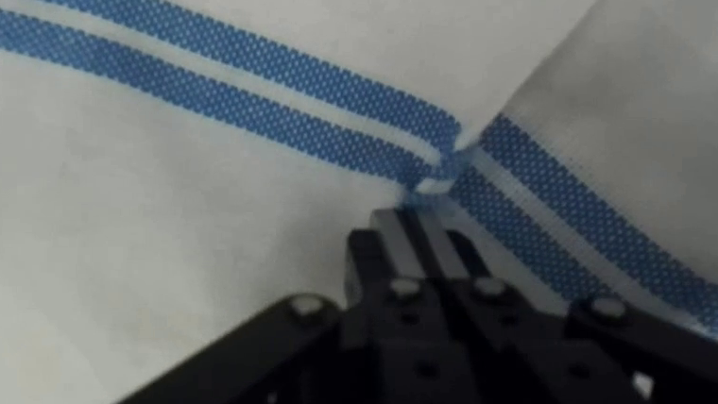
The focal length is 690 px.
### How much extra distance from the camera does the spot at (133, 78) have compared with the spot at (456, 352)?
Approximately 7.8 cm.

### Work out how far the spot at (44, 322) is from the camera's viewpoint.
20.1 cm.

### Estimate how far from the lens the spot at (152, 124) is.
That's 18.7 cm.

